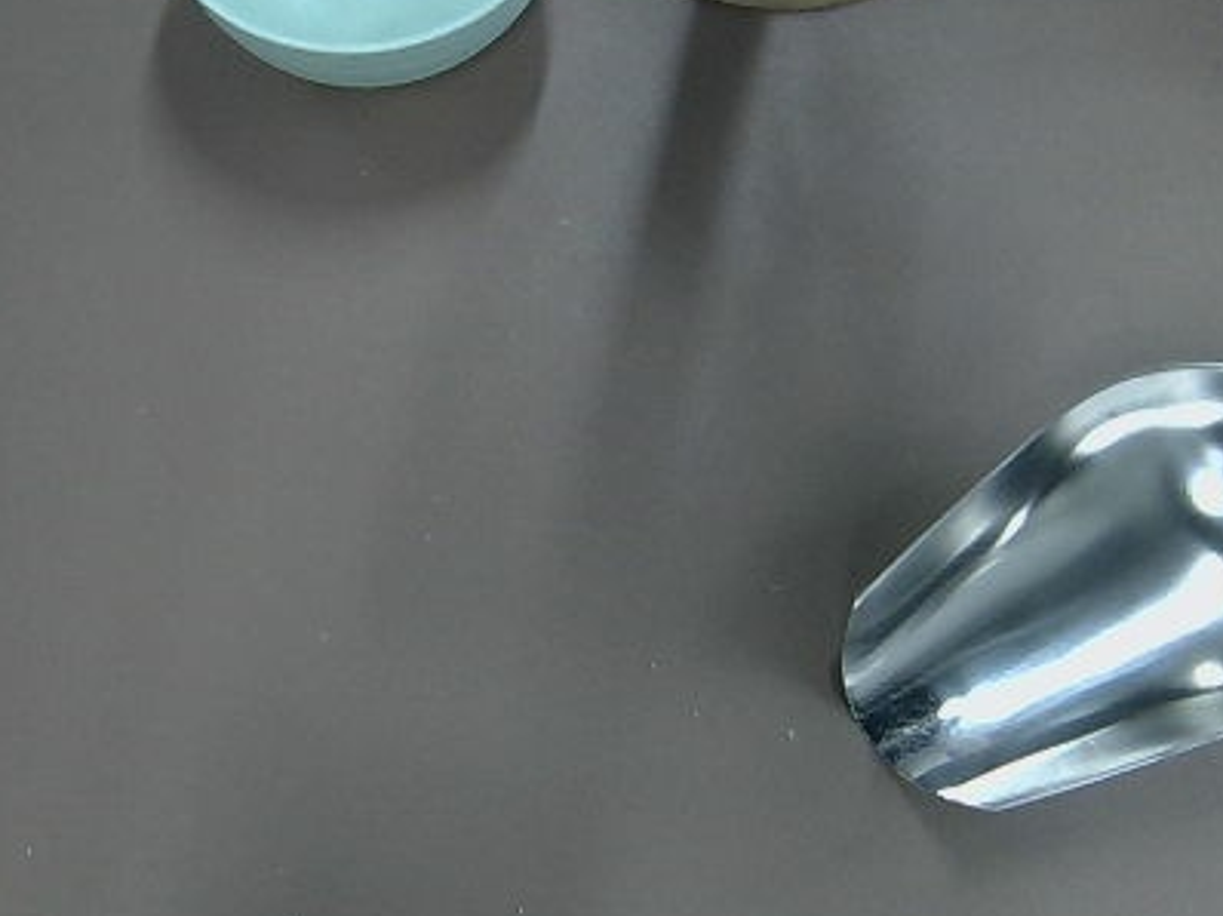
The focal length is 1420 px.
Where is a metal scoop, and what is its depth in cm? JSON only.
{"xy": [1175, 564], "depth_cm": 39.1}
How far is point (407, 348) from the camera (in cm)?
45.6
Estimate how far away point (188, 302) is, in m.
0.466
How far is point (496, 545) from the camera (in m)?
0.435
